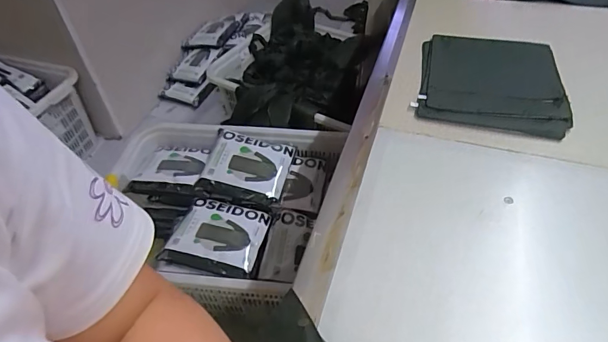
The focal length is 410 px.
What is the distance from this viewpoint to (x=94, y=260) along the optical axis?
0.823ft

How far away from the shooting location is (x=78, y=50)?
147.8 centimetres

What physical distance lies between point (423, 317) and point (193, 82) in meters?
1.770

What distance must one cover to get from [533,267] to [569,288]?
1.87 inches

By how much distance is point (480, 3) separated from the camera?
3.771ft

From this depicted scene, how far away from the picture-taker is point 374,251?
59.7 cm

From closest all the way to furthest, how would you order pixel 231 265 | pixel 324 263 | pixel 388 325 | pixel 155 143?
pixel 388 325
pixel 324 263
pixel 231 265
pixel 155 143

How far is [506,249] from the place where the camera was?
1.910 ft

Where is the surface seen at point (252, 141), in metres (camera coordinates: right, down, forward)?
(-0.172, -0.102, 1.372)

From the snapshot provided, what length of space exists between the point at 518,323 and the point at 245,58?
5.708 ft

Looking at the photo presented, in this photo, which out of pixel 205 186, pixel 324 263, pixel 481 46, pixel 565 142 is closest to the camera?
pixel 324 263

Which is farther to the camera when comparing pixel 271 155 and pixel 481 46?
pixel 271 155

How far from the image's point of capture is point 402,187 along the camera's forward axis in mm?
666

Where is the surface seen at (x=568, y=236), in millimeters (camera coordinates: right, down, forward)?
(389, 96, 585)

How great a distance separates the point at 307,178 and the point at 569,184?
31.75 inches

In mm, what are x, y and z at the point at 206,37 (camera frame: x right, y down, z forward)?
(-511, -707, 2147)

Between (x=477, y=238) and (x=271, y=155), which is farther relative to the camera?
(x=271, y=155)

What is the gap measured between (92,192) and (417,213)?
49.0cm

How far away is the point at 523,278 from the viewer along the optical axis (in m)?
0.550

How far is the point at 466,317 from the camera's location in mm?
520

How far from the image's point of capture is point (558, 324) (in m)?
0.505

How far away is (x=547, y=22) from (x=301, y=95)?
2.833ft
